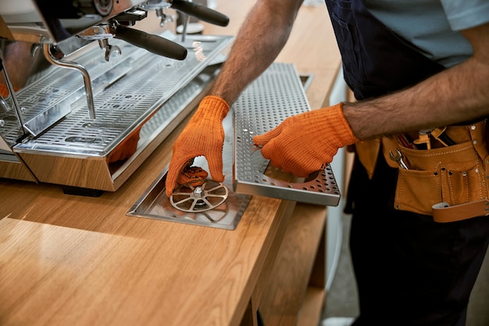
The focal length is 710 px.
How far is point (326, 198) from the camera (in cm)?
110.4
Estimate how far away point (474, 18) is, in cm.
98.9
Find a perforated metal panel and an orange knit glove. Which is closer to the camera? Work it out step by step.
Perforated metal panel: pixel (112, 96), depth ≈ 132.2 cm
Orange knit glove: pixel (307, 140), depth ≈ 118.9 cm
Depths: 118.9 < 132.2
Closer to the camera: orange knit glove
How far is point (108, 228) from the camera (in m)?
1.11
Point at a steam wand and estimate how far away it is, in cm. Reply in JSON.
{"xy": [58, 61], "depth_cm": 114.7}
